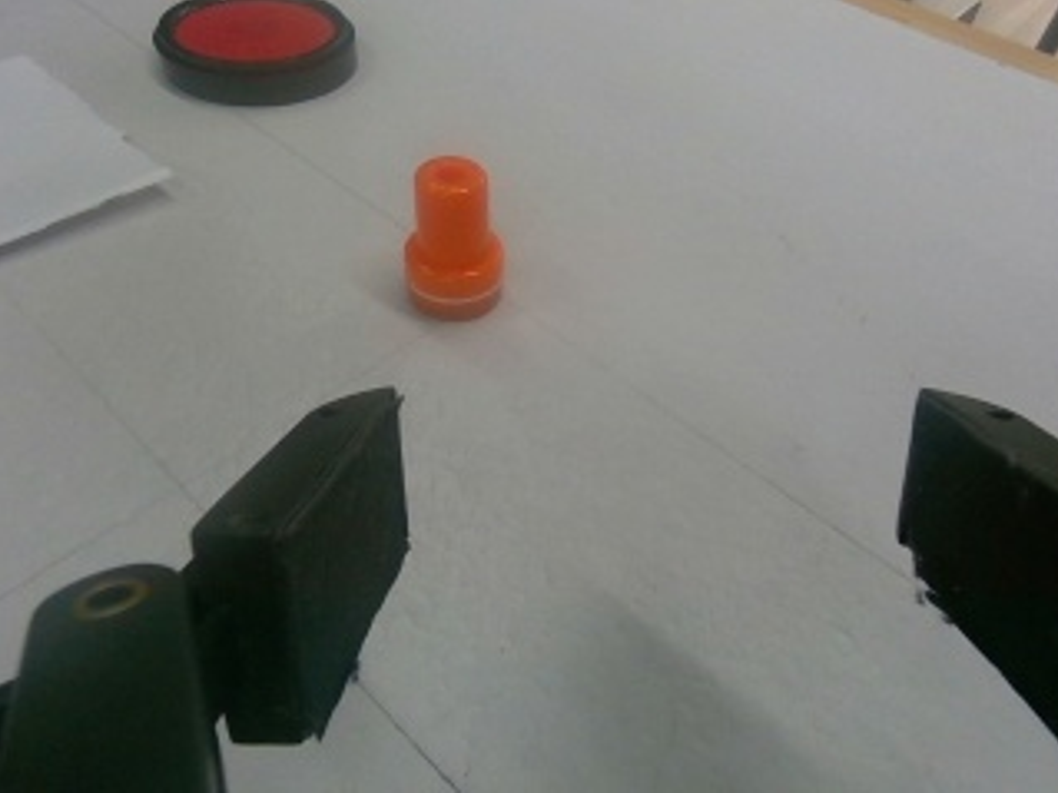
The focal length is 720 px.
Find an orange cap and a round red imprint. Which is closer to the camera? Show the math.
Orange cap: at (452, 247), depth ≈ 17.8 cm
Round red imprint: at (247, 31), depth ≈ 26.3 cm
Comparison: 17.8 < 26.3
Closer to the camera: orange cap
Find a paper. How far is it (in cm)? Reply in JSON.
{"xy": [8, 157], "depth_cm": 21.8}
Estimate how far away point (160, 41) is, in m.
0.251
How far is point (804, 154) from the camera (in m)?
0.271
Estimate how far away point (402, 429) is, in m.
0.168
